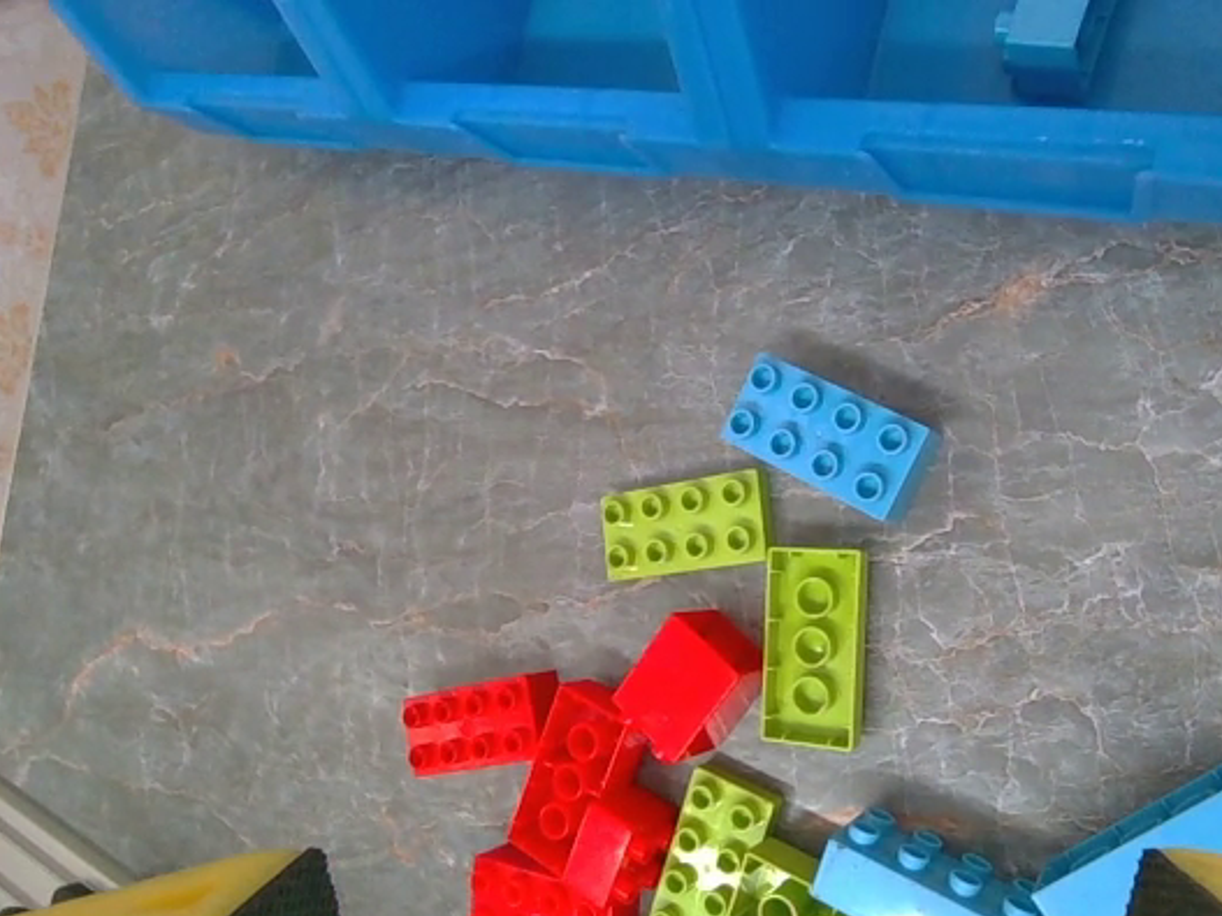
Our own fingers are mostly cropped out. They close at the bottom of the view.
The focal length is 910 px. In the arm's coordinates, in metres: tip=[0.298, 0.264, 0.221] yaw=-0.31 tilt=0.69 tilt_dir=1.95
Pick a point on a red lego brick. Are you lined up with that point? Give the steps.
Red lego brick: at (467, 729)
Where the gripper would land if lowered straight down: (1040, 699)
Gap right in the image ≈ -0.207 m
Gap up in the image ≈ -0.019 m
Image right, in the arm's axes = (cos(yaw), sin(yaw)) = (cos(-0.31), sin(-0.31)) = (0.952, -0.305)
Image up, in the arm's axes = (-sin(yaw), cos(yaw)) = (0.305, 0.952)
Move = gap right × image right + gap up × image up = -0.207 × (0.952, -0.305) + (-0.019) × (0.305, 0.952) = (-0.203, 0.045) m
Goal = tip + move = (0.298, 0.264) + (-0.203, 0.045) = (0.095, 0.309) m
Length of the move = √((-0.203)² + 0.045²) = 0.208 m
Lined up (within 0.02 m)? 0.208 ≥ 0.02, so no
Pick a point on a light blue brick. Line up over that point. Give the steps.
Light blue brick: at (1218, 812)
Where the gripper would land if lowered straight down: (1040, 699)
Gap right in the image ≈ 0.047 m
Gap up in the image ≈ -0.023 m
Image right, in the arm's axes = (cos(yaw), sin(yaw)) = (cos(-0.31), sin(-0.31)) = (0.952, -0.305)
Image up, in the arm's axes = (-sin(yaw), cos(yaw)) = (0.305, 0.952)
Move = gap right × image right + gap up × image up = 0.047 × (0.952, -0.305) + (-0.023) × (0.305, 0.952) = (0.038, -0.036) m
Goal = tip + move = (0.298, 0.264) + (0.038, -0.036) = (0.336, 0.228) m
Length of the move = √(0.038² + (-0.036)²) = 0.052 m
Lined up before moving (within 0.02 m)? 0.052 ≥ 0.02, so no
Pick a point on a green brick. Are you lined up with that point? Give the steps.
Green brick: at (817, 585)
Where the gripper would land if lowered straight down: (1040, 699)
Gap right in the image ≈ -0.068 m
Gap up in the image ≈ 0.036 m
Image right, in the arm's axes = (cos(yaw), sin(yaw)) = (cos(-0.31), sin(-0.31)) = (0.952, -0.305)
Image up, in the arm's axes = (-sin(yaw), cos(yaw)) = (0.305, 0.952)
Move = gap right × image right + gap up × image up = -0.068 × (0.952, -0.305) + 0.036 × (0.305, 0.952) = (-0.054, 0.055) m
Goal = tip + move = (0.298, 0.264) + (-0.054, 0.055) = (0.244, 0.319) m
Length of the move = √((-0.054)² + 0.055²) = 0.077 m
Lined up (within 0.02 m)? 0.077 ≥ 0.02, so no
